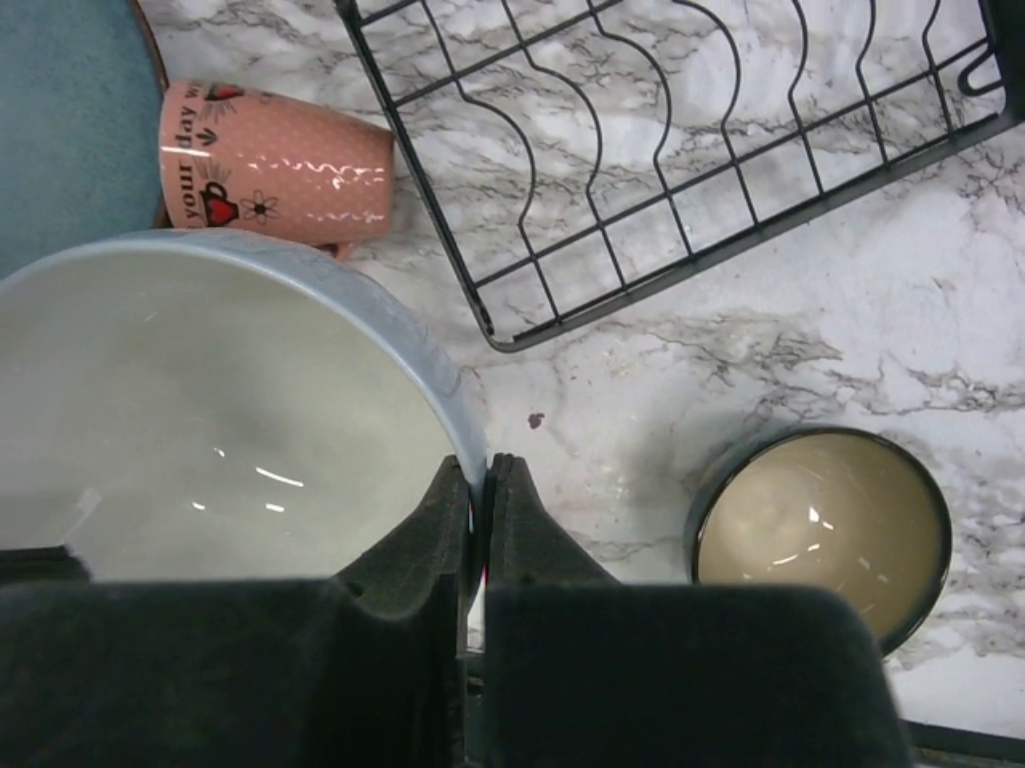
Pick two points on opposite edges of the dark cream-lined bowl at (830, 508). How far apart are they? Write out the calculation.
Actual size ≈ 12.3 cm
Opposite edges: (708, 480), (947, 569)
Apparent size = √((947 − 708)² + (569 − 480)²) = 255 px
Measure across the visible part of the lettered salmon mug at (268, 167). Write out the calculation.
Actual size ≈ 8.9 cm
Opposite edges: (160, 149), (391, 188)
Apparent size = √((391 − 160)² + (188 − 149)²) = 234 px
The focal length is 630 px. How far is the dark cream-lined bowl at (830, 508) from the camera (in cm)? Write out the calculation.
Distance = focal length × actual size ÷ apparent size = 630 × 12.3 ÷ 255 = 30.4 cm
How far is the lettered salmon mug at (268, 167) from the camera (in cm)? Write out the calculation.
Distance = focal length × actual size ÷ apparent size = 630 × 8.9 ÷ 234 = 24.0 cm
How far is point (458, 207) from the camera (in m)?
0.32
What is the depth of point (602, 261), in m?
0.33
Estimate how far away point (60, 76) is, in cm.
26.1
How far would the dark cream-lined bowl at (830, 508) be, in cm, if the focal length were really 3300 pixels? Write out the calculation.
Distance = focal length × actual size ÷ apparent size = 3300 × 12.3 ÷ 255 = 159.2 cm
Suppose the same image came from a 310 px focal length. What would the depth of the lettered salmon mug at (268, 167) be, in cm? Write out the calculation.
Distance = focal length × actual size ÷ apparent size = 310 × 8.9 ÷ 234 = 11.8 cm
